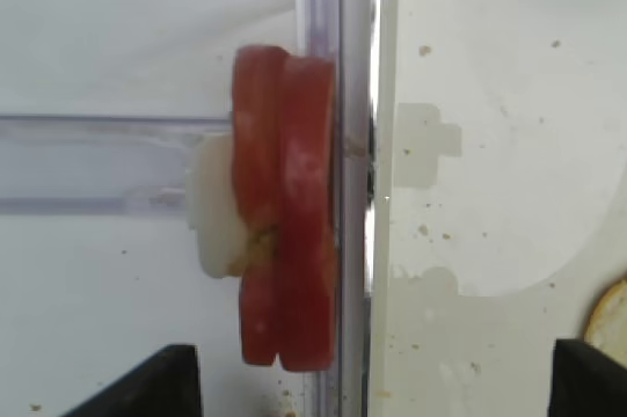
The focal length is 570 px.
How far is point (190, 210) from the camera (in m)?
0.148
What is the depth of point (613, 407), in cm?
9.3
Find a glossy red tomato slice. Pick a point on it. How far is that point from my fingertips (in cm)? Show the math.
Where the fingertips would meet: pixel (377, 382), depth ≈ 12.1 cm
Glossy red tomato slice: pixel (259, 324), depth ≈ 15.9 cm
Forward = object depth − fingertip depth = 15.9 − 12.1 = 3.8 cm
Right of the fingertips ≈ -3.3 cm
Down from the fingertips ≈ -0.7 cm
Distance = √(forward² + right² + down²) = √(3.8² + (-3.3)² + (-0.7)²) = 5.1 cm
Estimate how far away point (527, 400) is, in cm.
24.4
